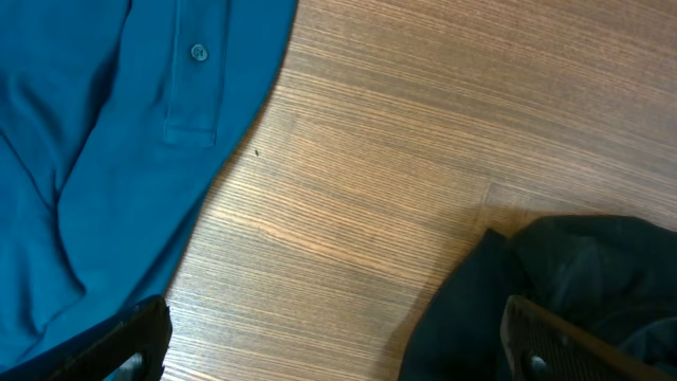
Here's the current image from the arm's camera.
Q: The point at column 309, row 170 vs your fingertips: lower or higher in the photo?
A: higher
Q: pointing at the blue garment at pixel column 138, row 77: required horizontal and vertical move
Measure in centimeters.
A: left by 14.1 centimeters, up by 3.9 centimeters
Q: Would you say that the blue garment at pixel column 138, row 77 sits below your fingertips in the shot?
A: no
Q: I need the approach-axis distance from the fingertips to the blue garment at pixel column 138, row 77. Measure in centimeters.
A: 17.9 centimeters
